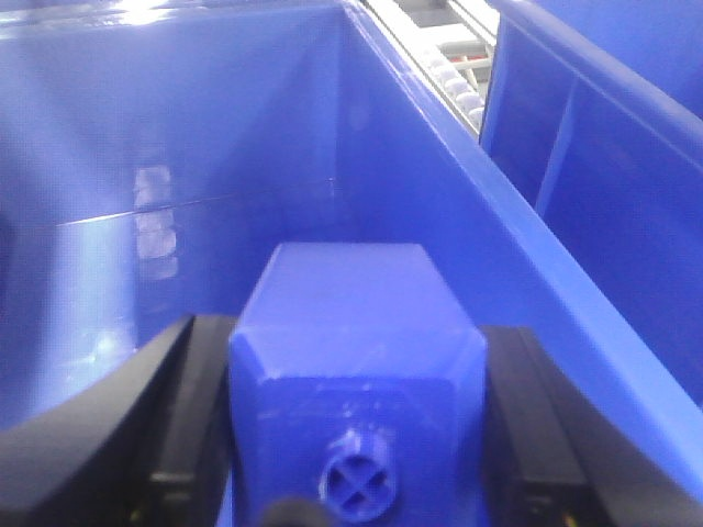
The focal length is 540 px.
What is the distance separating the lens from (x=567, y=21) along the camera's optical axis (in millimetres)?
482

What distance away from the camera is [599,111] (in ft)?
1.073

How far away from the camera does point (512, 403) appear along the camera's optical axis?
0.088m

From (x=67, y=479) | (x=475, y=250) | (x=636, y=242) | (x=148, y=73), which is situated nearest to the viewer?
(x=67, y=479)

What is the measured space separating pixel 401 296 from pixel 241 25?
37.4cm

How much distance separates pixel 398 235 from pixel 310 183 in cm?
16.4

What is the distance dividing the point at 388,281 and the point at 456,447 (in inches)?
1.32

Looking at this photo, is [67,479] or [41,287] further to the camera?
[41,287]

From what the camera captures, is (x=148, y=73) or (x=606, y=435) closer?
(x=606, y=435)

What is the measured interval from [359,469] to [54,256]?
446mm

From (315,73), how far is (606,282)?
27.7 cm

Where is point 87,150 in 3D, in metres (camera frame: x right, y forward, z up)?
(-0.201, 0.436, 0.071)

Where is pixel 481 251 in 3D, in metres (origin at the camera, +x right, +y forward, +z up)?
(0.070, 0.267, -0.006)

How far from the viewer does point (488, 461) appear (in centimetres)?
8.8

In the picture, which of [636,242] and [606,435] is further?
[636,242]

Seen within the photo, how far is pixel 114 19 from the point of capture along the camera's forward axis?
400 millimetres

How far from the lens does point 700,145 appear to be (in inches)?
10.35

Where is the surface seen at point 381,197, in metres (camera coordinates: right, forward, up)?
(0.032, 0.405, 0.032)

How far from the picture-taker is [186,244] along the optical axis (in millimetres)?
466

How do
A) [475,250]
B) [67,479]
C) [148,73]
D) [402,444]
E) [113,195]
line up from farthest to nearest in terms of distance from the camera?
[113,195]
[148,73]
[475,250]
[402,444]
[67,479]

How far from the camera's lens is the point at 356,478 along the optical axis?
0.082 metres

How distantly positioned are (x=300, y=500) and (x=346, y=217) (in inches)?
16.15

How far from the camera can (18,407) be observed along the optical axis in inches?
13.91
